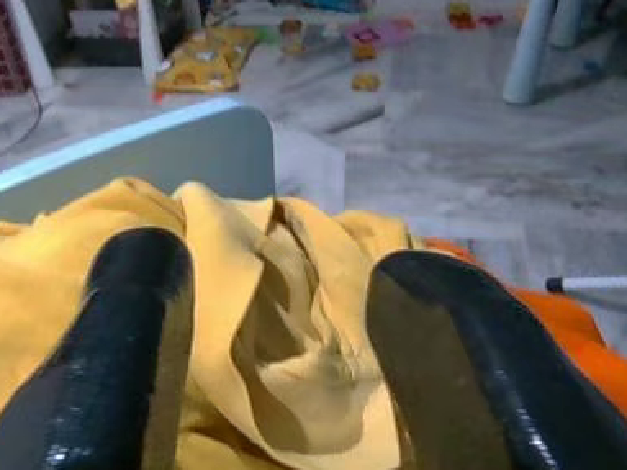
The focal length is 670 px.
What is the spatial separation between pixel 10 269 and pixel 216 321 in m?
0.080

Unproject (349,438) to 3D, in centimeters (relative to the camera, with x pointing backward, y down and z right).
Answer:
(-24.6, 7.4, 1.3)

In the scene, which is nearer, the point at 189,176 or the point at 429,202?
the point at 189,176

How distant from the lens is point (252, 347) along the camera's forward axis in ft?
0.790

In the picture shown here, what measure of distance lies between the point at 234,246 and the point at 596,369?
180 mm

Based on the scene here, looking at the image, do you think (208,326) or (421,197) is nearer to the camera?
(208,326)

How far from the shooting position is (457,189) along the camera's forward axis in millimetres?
1430

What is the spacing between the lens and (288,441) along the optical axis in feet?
0.776

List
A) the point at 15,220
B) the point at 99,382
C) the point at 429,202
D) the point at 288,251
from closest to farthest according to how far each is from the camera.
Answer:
1. the point at 99,382
2. the point at 288,251
3. the point at 15,220
4. the point at 429,202

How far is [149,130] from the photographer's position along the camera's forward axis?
48.4 centimetres

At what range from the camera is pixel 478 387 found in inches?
2.77

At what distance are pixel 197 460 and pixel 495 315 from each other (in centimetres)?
18.1

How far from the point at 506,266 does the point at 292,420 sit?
42.08 inches

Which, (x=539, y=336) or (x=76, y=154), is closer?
(x=539, y=336)

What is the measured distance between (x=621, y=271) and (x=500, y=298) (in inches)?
49.86

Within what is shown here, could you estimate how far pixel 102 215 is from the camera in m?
0.265

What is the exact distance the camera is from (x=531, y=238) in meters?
1.304

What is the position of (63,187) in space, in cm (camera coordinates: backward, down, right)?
(-45.1, -3.3, -17.4)

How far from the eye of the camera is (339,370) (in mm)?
248

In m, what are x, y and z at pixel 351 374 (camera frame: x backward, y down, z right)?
(-0.255, 0.053, 0.014)

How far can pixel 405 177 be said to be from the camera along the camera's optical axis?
1.466 metres

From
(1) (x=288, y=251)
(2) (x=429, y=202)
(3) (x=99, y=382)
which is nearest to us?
(3) (x=99, y=382)
